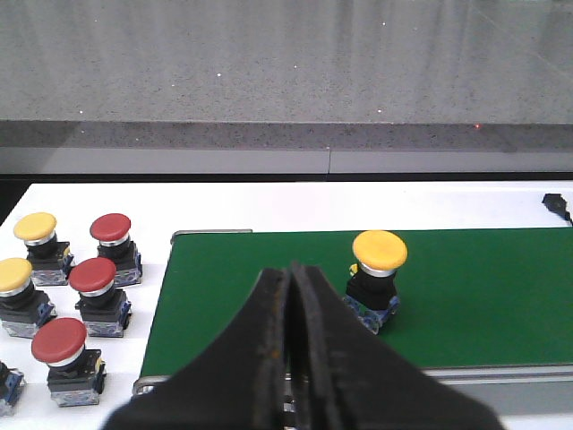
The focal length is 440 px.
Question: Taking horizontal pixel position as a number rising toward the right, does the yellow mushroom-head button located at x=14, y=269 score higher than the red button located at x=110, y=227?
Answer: No

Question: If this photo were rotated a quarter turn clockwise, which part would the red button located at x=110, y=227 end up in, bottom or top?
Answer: Top

